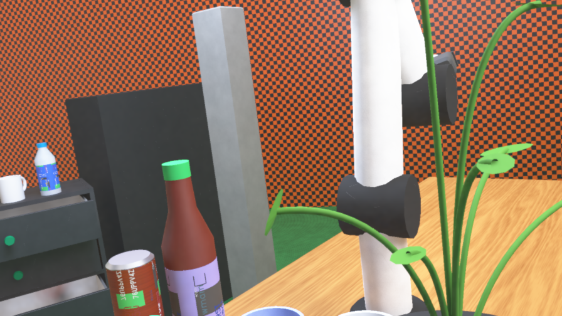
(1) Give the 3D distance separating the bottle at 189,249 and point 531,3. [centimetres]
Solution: 40.9 cm
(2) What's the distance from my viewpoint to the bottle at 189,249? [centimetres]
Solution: 55.7 cm
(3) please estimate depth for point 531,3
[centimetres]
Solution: 28.2 cm
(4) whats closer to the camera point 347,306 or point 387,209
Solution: Point 387,209
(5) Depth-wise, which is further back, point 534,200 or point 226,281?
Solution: Point 226,281
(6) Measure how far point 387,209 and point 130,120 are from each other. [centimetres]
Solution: 161.0 cm
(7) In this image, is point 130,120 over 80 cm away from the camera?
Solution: Yes
